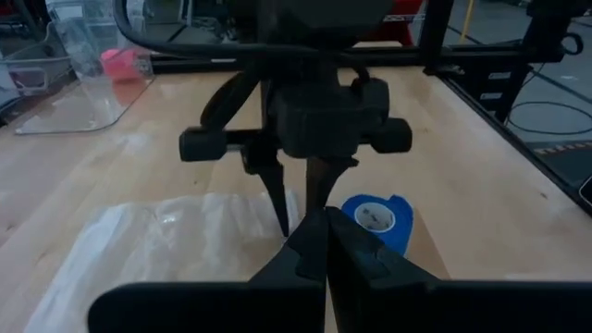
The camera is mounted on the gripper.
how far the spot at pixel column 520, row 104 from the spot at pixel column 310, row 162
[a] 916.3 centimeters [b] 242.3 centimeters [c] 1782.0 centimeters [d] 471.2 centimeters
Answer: [b]
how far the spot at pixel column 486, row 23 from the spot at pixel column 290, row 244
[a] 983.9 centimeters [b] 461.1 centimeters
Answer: [b]
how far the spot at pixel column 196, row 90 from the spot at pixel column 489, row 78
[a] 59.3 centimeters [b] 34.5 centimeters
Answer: [a]
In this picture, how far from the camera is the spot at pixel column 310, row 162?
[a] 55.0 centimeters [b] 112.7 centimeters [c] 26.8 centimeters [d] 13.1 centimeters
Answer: [c]
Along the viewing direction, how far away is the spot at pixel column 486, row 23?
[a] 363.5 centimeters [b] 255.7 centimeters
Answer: [a]
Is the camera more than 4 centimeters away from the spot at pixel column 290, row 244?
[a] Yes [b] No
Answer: [a]
